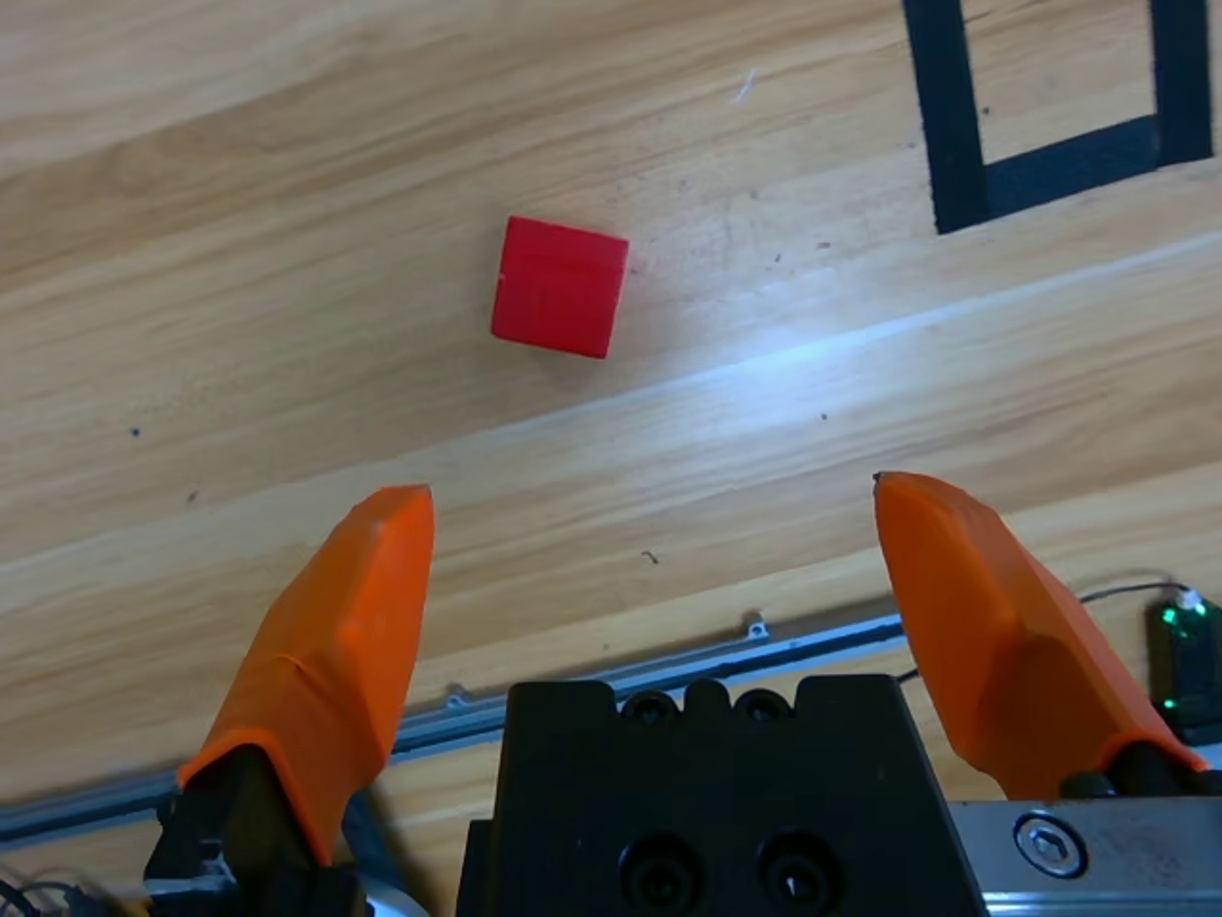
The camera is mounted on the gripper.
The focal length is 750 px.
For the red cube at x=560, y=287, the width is 39 millimetres.
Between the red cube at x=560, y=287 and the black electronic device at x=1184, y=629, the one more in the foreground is the red cube.
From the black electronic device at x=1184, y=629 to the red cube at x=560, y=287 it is 294 millimetres.
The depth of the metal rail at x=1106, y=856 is 66 millimetres.
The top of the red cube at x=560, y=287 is 41 millimetres above the work surface.
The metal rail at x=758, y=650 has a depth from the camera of 313 millimetres.
